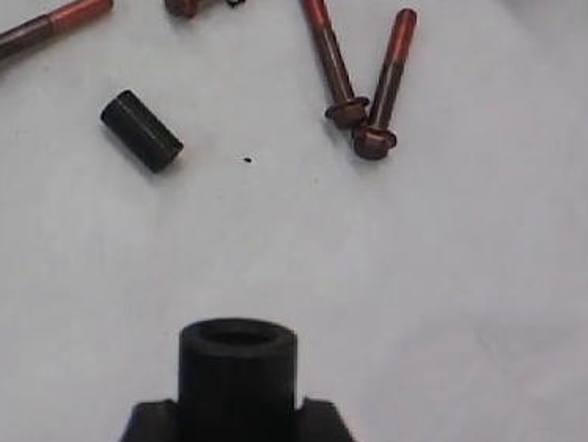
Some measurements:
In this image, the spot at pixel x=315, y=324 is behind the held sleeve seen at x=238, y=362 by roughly twenty-five centimetres.
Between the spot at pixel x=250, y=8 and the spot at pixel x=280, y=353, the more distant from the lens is the spot at pixel x=250, y=8.
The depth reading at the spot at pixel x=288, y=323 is thirty-five centimetres.
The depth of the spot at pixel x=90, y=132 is thirty-three centimetres.
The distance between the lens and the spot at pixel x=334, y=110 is thirty-five centimetres.
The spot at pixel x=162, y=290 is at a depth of thirty-three centimetres.
